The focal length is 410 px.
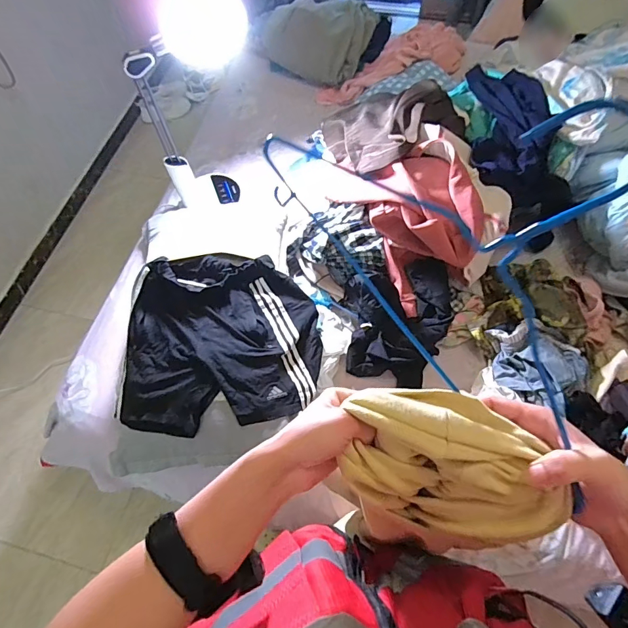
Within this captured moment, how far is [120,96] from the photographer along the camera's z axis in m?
1.79

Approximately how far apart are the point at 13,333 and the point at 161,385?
1.06m

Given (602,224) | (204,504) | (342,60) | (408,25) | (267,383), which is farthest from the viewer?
(408,25)

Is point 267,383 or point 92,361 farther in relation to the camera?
point 92,361

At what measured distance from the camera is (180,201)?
4.090 ft

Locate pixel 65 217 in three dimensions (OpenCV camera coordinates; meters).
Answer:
(-1.035, -0.403, 1.704)

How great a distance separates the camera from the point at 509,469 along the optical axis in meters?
0.30

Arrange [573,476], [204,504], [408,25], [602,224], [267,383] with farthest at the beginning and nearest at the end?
[408,25] > [602,224] > [267,383] > [204,504] > [573,476]

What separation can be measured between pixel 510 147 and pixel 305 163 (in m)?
0.56

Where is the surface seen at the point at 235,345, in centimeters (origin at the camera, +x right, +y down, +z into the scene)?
(-17.1, 6.8, 89.2)

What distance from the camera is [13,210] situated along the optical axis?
153.1 centimetres

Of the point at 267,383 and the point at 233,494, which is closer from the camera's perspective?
the point at 233,494

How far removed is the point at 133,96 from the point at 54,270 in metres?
0.84

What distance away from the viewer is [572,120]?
913 mm

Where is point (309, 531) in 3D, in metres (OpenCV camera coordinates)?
(-0.006, 0.259, 0.487)

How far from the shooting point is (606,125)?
35.20 inches

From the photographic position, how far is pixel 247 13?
216.1 centimetres

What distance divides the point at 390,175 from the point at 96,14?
5.151 ft

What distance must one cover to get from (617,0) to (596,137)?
2.852 ft

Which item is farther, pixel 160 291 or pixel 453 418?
pixel 160 291

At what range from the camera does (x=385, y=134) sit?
997 mm

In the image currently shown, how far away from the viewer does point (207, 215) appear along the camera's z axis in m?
1.16

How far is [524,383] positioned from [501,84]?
2.393 feet
